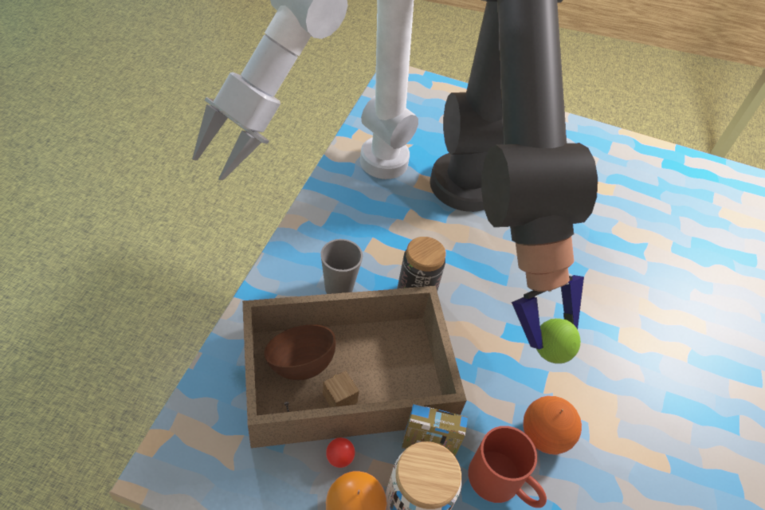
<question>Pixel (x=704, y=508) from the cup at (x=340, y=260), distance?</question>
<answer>65.2 cm</answer>
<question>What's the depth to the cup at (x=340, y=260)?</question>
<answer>107.6 cm</answer>
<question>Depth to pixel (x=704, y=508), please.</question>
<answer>91.7 cm</answer>
